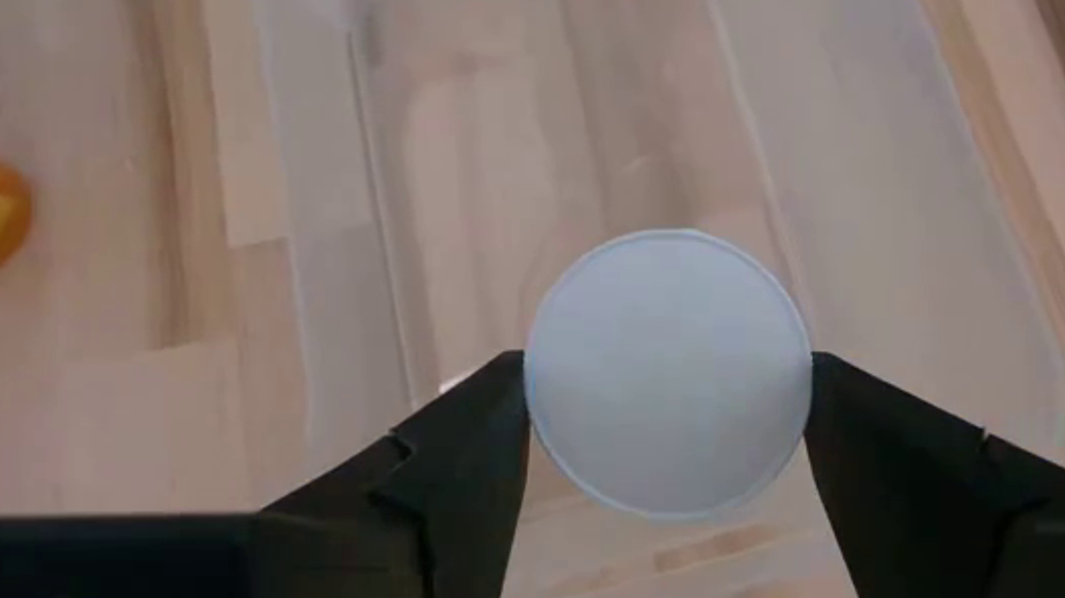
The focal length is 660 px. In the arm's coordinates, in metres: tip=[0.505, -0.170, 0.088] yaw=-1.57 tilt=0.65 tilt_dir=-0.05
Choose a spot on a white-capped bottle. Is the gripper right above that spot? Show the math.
White-capped bottle: pixel (665, 399)
Where the gripper would land: (674, 376)
Gap right in the image: about -0.002 m
Gap up in the image: about -0.005 m
Image right, in the arm's axes = (cos(yaw), sin(yaw)) = (cos(-1.57), sin(-1.57)) = (0.001, -1.000)
Image up, in the arm's axes = (-sin(yaw), cos(yaw)) = (1.000, 0.001)
Move = gap right * image right + gap up * image up = -0.002 * (0.001, -1.000) + (-0.005) * (1.000, 0.001) = (-0.005, 0.002) m
New position = tip + move = (0.505, -0.170) + (-0.005, 0.002) = (0.500, -0.168) m
Length of the move = sqrt((-0.005)^2 + 0.002^2) = 0.005 m
Lined up (within 0.02 m)? 0.005 < 0.02, so yes
